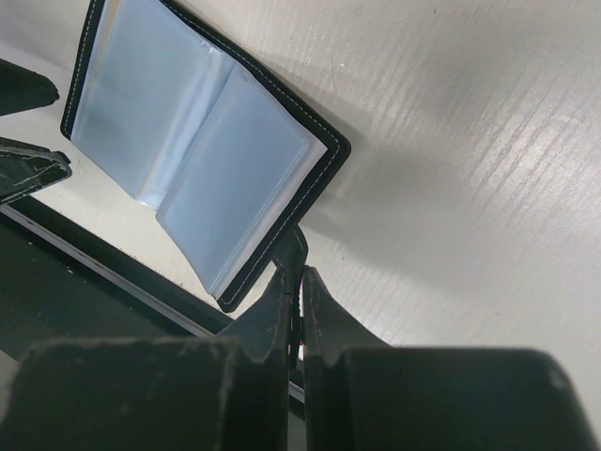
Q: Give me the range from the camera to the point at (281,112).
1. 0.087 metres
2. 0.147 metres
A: 2. 0.147 metres
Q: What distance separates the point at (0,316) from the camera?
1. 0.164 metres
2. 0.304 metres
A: 2. 0.304 metres
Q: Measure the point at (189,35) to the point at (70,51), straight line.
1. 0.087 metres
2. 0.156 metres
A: 1. 0.087 metres
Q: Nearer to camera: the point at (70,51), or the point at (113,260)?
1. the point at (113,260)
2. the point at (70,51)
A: 2. the point at (70,51)
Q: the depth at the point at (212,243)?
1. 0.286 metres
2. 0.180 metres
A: 2. 0.180 metres
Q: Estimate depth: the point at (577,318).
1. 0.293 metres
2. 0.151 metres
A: 2. 0.151 metres
